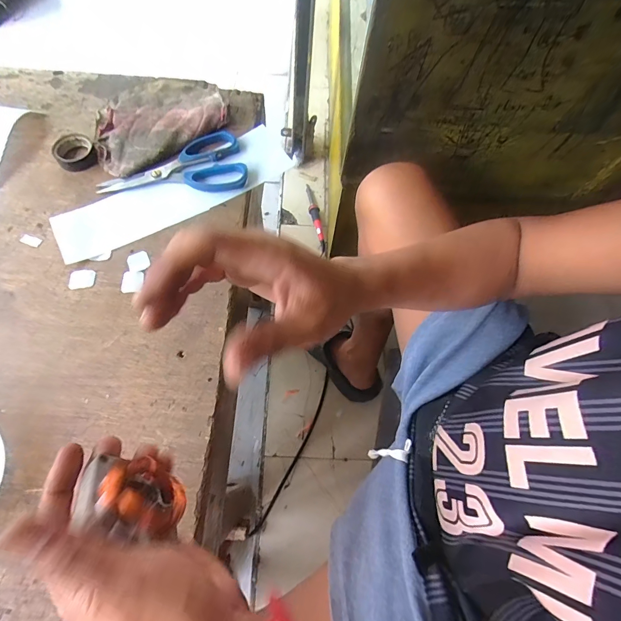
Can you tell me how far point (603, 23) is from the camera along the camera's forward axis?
0.391 m

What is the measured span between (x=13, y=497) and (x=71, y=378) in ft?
0.330

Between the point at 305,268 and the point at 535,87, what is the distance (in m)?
0.472

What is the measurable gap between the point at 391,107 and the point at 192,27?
1.455 m

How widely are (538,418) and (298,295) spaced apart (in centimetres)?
20.4

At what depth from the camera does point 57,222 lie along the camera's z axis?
39.0 centimetres

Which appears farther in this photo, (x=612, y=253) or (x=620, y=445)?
(x=612, y=253)

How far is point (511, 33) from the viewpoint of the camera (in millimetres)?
405

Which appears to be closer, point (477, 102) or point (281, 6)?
point (477, 102)

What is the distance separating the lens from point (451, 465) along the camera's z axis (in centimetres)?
34.8

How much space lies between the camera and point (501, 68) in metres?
0.442

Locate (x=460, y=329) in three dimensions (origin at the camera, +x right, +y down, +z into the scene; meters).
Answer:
(0.188, 0.023, 0.457)

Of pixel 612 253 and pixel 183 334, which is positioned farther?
pixel 183 334

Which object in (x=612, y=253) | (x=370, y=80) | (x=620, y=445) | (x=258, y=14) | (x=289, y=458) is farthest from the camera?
(x=258, y=14)

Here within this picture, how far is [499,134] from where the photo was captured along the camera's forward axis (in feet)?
1.739

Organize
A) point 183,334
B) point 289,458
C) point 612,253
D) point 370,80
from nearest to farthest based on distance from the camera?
point 612,253 < point 183,334 < point 370,80 < point 289,458

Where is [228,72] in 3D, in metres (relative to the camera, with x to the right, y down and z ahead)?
(-0.370, -1.067, 1.538)

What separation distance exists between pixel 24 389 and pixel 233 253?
283mm

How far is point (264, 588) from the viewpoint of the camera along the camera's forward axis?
2.210 feet

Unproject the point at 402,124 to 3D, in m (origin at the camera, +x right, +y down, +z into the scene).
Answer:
(0.135, -0.276, 0.522)

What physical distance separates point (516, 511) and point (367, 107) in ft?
1.621

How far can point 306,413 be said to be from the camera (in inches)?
31.92

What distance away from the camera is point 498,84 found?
0.460 meters
